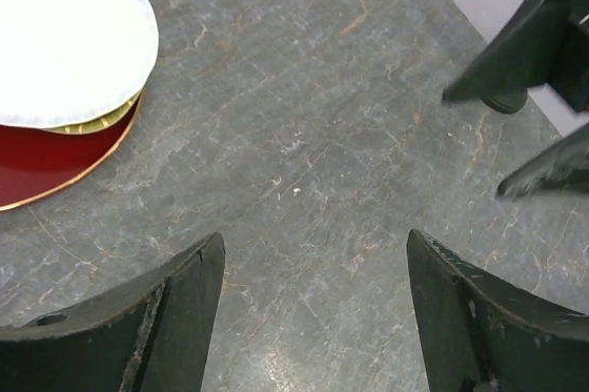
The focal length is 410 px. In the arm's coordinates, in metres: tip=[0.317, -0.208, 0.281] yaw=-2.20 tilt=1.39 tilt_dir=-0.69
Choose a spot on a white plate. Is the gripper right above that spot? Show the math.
White plate: at (51, 26)
Going straight down, the gripper lands at: (220, 345)
Error right in the picture ~ -0.203 m
Error up in the picture ~ 0.279 m
Picture right, in the arm's axes = (cos(yaw), sin(yaw)) = (cos(-2.20), sin(-2.20)) = (-0.589, -0.808)
Picture up, in the arm's axes = (-sin(yaw), cos(yaw)) = (0.808, -0.589)
Move = error right * picture right + error up * picture up = -0.203 * (-0.589, -0.808) + 0.279 * (0.808, -0.589) = (0.345, 0.000) m
Target = tip + move = (0.317, -0.208) + (0.345, 0.000) = (0.662, -0.208) m
Distance to move = sqrt(0.345**2 + 0.000**2) = 0.345 m
Lined up (within 0.02 m)? 0.345 >= 0.02, so no
